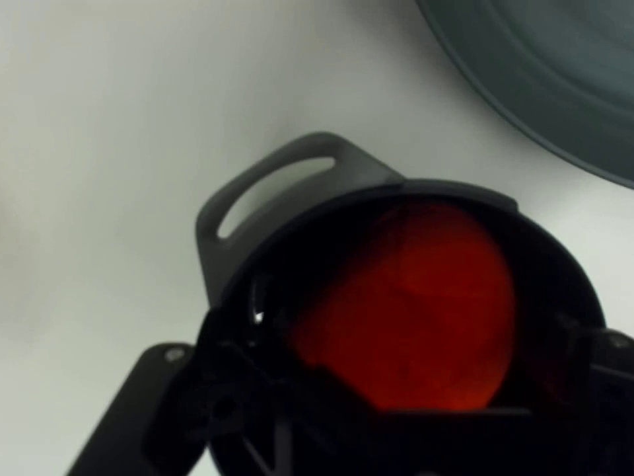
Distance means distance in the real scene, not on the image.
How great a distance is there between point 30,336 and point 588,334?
0.267 metres

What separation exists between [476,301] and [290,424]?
7.4 cm

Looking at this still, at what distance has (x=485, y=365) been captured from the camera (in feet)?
0.482

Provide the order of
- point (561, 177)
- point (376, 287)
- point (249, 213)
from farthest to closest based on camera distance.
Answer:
point (249, 213), point (561, 177), point (376, 287)

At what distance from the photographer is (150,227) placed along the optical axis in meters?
0.229

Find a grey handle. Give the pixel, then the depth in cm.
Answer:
[356, 166], 19.4 cm

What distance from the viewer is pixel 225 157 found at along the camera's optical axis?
0.211 metres

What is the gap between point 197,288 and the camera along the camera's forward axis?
0.236 metres

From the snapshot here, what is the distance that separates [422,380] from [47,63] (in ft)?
0.660

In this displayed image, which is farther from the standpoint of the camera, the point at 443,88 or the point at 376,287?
the point at 443,88

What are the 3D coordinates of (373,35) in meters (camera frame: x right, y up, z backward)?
(0.021, 0.077, -0.186)

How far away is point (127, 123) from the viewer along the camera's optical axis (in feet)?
0.699

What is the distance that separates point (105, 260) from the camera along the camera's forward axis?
0.783 ft

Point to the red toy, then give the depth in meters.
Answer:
(429,305), 0.141 meters

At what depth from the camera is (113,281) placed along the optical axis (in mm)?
242

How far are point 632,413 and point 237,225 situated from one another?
16.5 cm

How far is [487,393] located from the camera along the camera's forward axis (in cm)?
15.0

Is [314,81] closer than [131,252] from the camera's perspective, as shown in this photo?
Yes

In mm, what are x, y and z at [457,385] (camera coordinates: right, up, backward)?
(42, -44, -147)
